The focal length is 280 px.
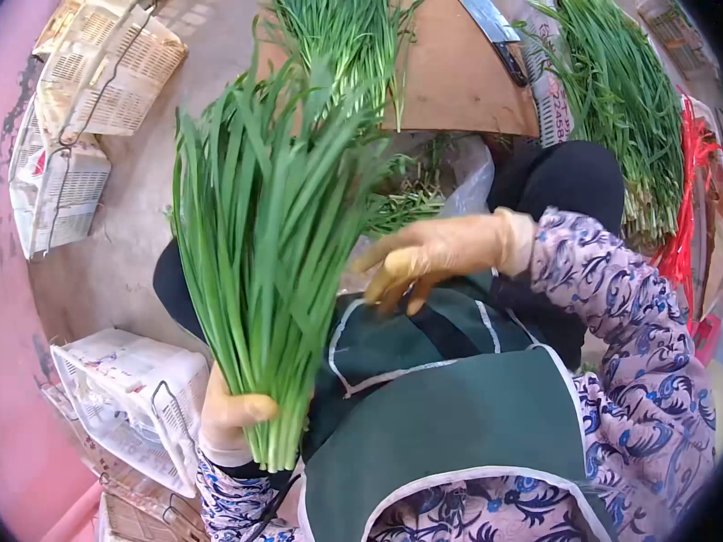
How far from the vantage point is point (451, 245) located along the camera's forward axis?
0.712ft

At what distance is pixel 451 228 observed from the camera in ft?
0.751

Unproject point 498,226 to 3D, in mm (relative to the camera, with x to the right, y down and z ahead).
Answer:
(118, -37, 217)

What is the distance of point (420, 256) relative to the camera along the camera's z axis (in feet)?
0.677

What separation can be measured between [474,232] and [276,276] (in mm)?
160

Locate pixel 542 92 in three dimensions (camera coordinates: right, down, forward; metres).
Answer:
(0.387, -0.363, 0.403)

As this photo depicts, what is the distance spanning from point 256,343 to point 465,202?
457 mm

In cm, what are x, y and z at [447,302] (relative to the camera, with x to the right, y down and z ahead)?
(10.9, 4.0, 34.0)

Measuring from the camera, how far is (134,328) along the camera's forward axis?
79.7 cm

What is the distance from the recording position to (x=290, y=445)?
0.184m

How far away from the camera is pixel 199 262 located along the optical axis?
0.632ft

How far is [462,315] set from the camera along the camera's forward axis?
321mm

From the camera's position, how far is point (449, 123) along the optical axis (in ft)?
1.478

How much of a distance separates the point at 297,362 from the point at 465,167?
0.579m

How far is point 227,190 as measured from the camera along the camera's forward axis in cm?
19.5
